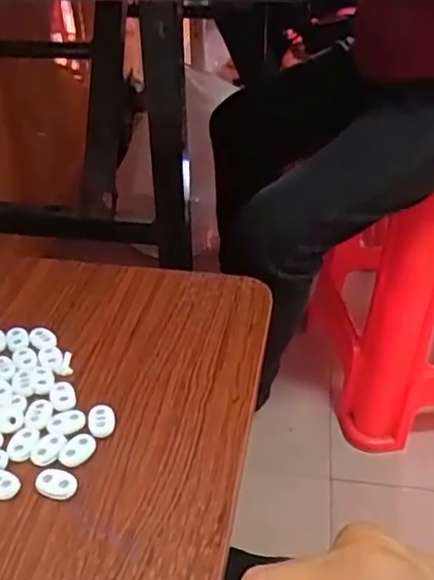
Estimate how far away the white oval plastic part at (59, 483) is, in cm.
33.7
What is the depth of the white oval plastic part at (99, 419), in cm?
37.3
